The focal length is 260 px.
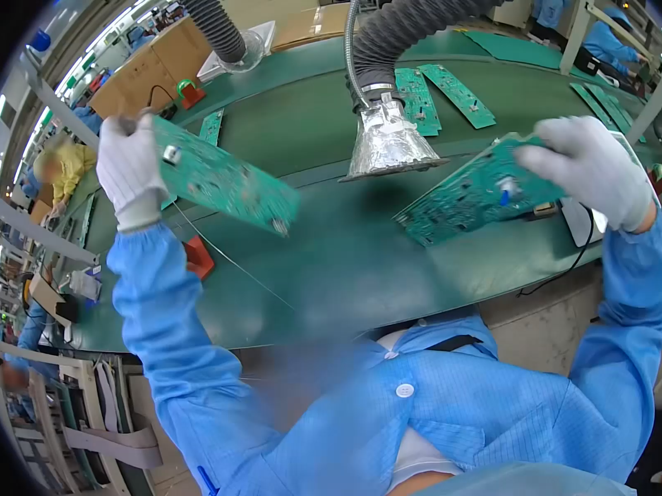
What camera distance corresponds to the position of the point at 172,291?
0.23m

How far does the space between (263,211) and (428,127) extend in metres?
0.41

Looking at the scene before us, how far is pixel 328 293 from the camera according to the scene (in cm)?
47.7

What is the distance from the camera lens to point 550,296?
1002mm

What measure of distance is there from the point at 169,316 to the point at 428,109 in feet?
2.16

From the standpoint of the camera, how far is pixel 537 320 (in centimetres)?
94.1

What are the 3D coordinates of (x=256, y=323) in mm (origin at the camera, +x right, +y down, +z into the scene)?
(-169, 168, 540)

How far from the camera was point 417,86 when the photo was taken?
566 mm

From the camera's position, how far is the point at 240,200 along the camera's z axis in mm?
346

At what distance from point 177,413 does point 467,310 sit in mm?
588

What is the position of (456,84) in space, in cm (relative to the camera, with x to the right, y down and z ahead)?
(34.5, -48.0, 55.7)

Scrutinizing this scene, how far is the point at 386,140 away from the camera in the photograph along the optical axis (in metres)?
0.32

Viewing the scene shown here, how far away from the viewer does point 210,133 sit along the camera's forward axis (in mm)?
652

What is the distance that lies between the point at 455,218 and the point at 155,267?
36.2cm

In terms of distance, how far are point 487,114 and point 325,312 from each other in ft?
2.05

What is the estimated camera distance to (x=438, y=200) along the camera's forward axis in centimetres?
30.8

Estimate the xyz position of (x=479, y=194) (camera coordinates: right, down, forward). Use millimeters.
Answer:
(165, -62, 247)
